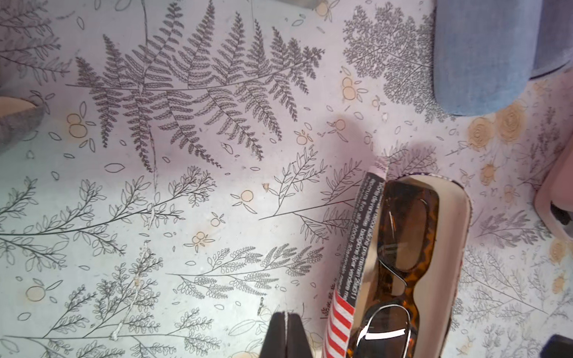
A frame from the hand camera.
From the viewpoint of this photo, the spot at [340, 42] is 0.189 metres away.
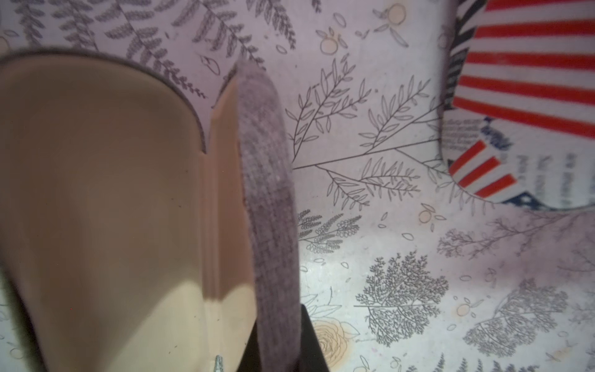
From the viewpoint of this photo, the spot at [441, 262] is 0.128 metres away.
